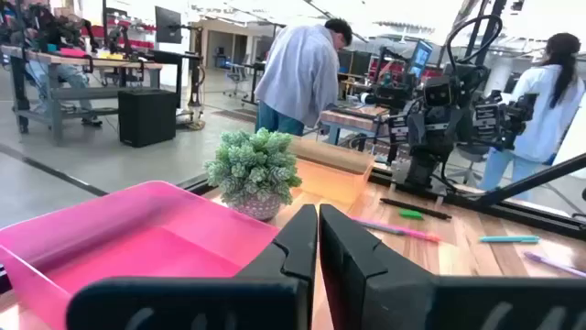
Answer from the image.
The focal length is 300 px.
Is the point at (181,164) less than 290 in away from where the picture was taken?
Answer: yes
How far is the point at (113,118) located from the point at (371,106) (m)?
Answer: My estimate is 3.597 m.
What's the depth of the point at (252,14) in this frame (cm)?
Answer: 501.8 cm, roughly.
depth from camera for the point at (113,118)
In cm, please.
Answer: Looks like 405.4 cm.
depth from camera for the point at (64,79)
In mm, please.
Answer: Approximately 3069 mm.
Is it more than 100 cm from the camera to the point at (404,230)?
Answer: no
